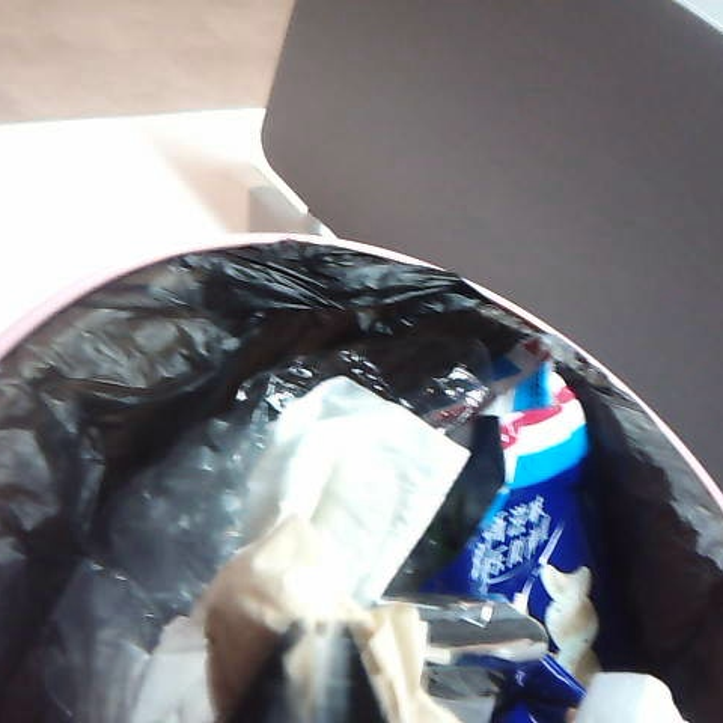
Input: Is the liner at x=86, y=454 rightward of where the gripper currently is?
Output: No
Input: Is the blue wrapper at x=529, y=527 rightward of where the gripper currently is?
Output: Yes
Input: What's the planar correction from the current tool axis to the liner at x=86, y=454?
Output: 7.1 cm left and 3.6 cm down
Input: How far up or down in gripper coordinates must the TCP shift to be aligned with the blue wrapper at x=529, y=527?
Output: 8.3 cm down
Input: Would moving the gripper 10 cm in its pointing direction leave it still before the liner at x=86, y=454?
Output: No
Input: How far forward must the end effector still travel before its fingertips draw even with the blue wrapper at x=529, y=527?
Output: 10.2 cm
